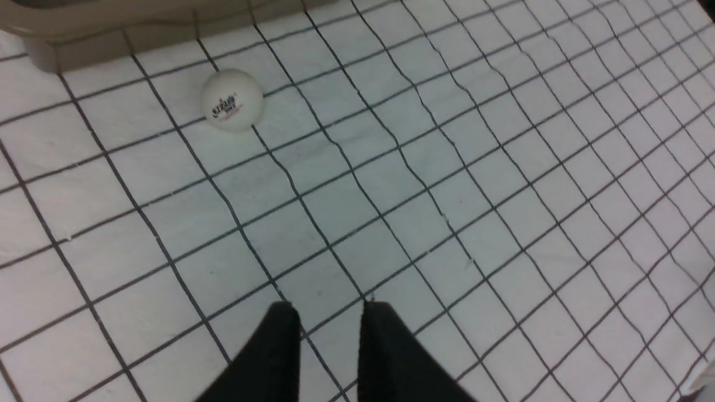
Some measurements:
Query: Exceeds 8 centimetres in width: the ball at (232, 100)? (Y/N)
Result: N
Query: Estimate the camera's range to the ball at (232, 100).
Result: About 35 centimetres
